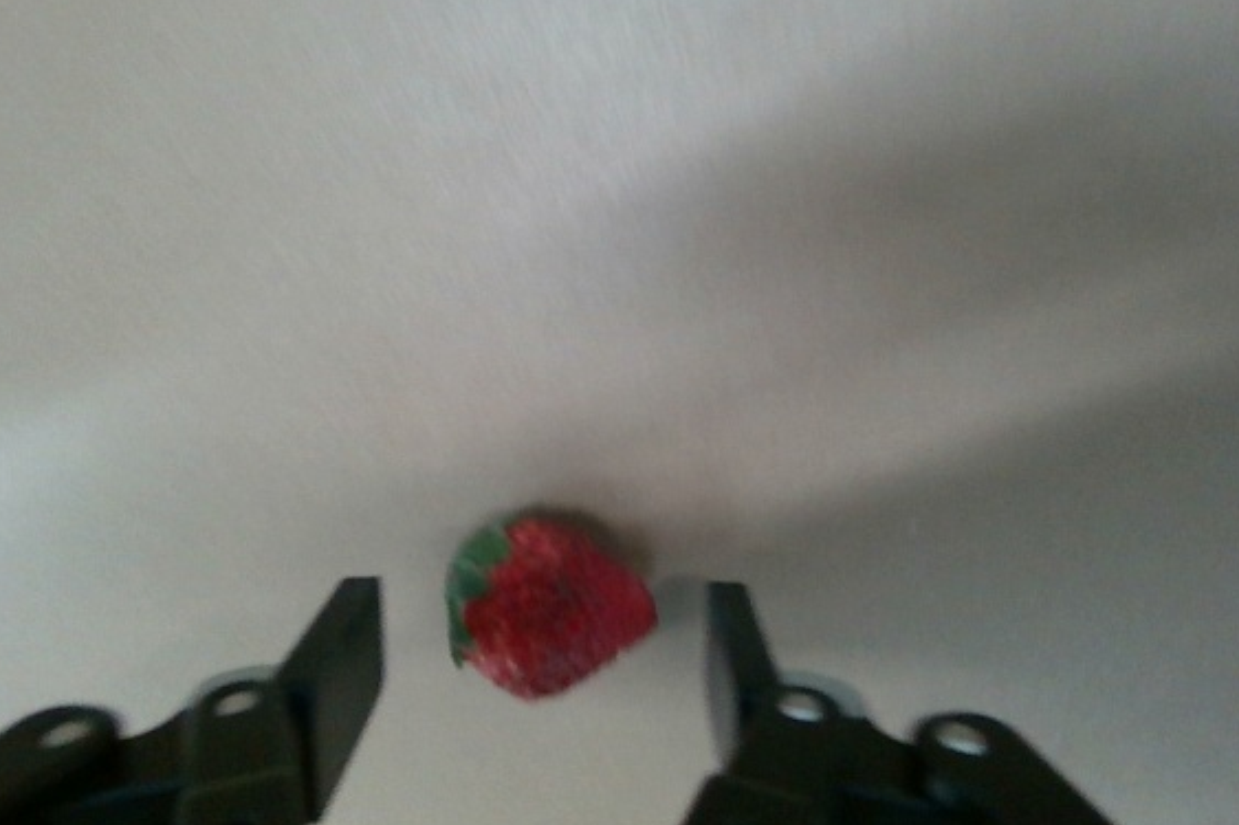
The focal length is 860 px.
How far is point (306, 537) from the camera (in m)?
0.192
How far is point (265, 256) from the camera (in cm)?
17.7
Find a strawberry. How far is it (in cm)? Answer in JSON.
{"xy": [542, 606], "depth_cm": 16.0}
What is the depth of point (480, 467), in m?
0.175
